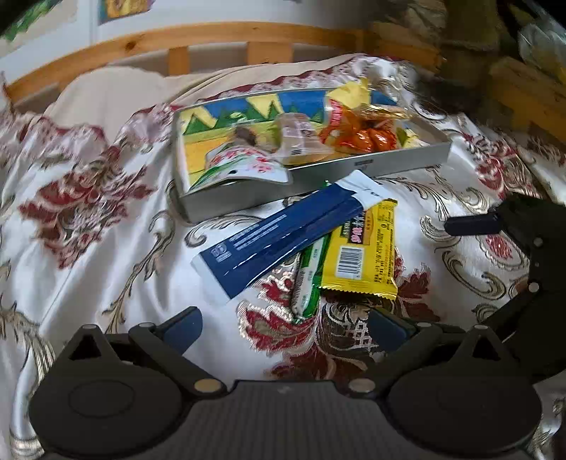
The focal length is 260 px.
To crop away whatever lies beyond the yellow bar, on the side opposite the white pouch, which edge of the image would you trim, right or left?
Right

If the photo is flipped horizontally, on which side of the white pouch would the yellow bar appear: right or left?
Left

